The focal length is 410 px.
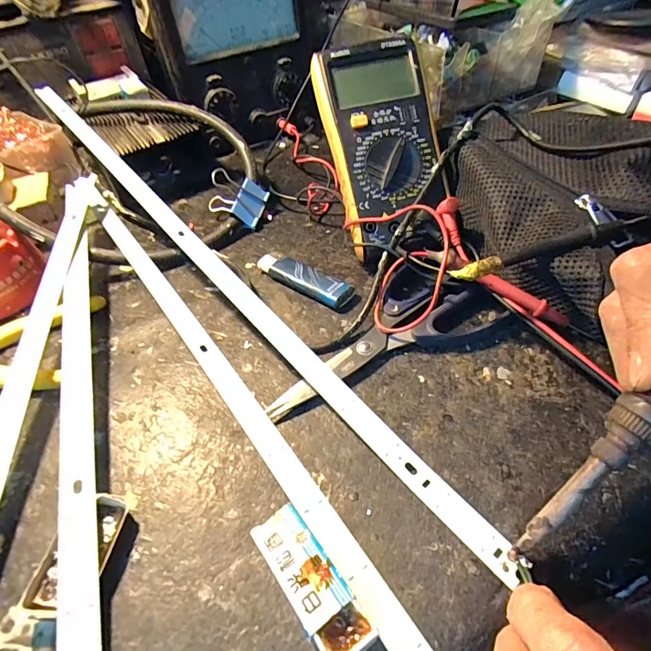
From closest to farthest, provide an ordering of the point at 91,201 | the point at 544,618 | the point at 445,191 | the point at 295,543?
the point at 544,618, the point at 295,543, the point at 445,191, the point at 91,201

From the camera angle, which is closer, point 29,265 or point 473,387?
point 473,387

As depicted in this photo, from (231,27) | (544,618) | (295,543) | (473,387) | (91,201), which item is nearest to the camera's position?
(544,618)

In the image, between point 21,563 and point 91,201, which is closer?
point 21,563

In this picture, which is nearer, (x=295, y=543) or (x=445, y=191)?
(x=295, y=543)

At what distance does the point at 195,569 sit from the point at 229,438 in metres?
0.066

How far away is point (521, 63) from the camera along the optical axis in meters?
0.398

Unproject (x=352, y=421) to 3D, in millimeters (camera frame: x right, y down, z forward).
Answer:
(15, 52, 227)

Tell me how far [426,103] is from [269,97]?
0.775 ft

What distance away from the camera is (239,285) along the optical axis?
0.284m

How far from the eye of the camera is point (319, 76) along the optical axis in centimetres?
32.0

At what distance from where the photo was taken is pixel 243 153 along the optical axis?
1.320ft

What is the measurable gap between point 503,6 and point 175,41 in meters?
0.324

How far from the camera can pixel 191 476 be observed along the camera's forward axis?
21.7 centimetres

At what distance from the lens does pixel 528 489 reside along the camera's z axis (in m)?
0.203

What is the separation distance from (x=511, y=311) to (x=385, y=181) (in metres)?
0.135

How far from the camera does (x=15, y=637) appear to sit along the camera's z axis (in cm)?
17.2

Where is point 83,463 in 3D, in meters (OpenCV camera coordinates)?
(-0.122, 0.070, 0.209)

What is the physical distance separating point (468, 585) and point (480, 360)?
126 millimetres

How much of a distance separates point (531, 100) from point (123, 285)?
424 millimetres

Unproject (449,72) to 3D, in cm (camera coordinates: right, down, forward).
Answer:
(10.8, -22.0, 36.1)

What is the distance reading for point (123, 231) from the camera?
361 mm

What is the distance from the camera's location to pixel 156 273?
12.40 inches
